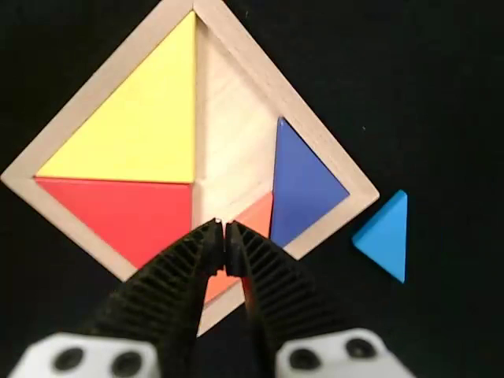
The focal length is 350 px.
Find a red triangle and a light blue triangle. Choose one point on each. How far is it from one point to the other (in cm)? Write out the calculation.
Red triangle: at (130, 213), depth ≈ 16.8 cm
Light blue triangle: at (387, 237), depth ≈ 17.3 cm
Difference in the image plane ≈ 12.4 cm
Depth difference = 17.3 - 16.8 = 0.5 cm
Straight-line distance = √(difference in the image plane² + depth difference²) = √(12.4² + 0.5²) = 12.4 cm
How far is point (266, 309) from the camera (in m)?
0.089
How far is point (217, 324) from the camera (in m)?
0.194
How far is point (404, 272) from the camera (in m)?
0.178
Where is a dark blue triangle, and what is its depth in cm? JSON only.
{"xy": [303, 185], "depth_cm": 16.7}
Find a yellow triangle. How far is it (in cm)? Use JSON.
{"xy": [146, 127], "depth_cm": 15.4}
